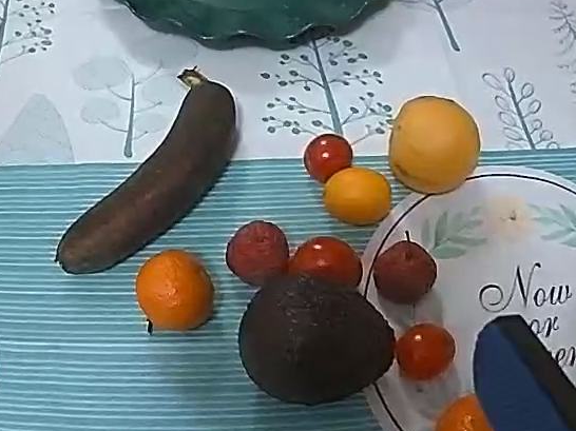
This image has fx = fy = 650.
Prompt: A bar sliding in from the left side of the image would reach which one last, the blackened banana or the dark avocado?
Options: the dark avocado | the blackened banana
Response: the dark avocado

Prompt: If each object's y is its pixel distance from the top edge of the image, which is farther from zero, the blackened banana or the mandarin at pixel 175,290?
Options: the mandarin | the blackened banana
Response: the mandarin

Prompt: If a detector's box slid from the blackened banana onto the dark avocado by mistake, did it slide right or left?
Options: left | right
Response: right

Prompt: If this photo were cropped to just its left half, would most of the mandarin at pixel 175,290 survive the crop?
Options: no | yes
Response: yes

